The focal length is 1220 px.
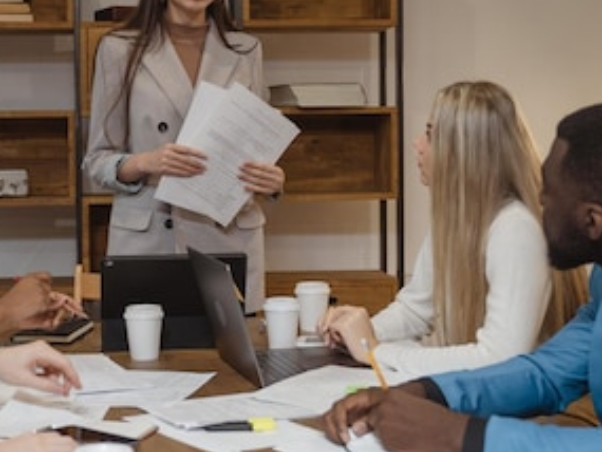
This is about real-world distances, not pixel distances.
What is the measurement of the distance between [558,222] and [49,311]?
120 centimetres

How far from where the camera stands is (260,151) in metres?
3.10

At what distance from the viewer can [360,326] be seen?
2258 mm

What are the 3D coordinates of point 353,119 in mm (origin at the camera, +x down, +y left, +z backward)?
(-406, -200, -4660)

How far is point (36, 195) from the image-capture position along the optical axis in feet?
14.3

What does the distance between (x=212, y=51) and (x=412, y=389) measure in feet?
5.45

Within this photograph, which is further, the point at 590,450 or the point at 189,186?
the point at 189,186

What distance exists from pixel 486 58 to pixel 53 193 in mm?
1759

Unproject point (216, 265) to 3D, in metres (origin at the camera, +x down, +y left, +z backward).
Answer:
(0.07, 0.15, -2.12)

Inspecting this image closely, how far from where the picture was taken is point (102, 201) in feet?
13.8

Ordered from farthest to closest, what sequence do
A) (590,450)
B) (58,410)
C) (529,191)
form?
(529,191) > (58,410) > (590,450)

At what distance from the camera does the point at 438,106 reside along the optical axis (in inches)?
93.6

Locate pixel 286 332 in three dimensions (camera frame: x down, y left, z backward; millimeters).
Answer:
(208, 30, -2409)

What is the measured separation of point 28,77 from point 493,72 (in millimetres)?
1800

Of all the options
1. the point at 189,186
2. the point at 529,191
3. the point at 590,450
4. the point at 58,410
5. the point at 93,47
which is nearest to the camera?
the point at 590,450

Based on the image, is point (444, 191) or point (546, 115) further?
point (546, 115)

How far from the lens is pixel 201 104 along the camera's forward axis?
3.05 metres

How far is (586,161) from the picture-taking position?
165cm

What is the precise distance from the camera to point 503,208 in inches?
90.3

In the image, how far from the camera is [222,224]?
315cm

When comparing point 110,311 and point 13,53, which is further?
point 13,53

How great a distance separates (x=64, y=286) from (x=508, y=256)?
2437 millimetres

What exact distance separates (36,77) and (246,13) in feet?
2.82
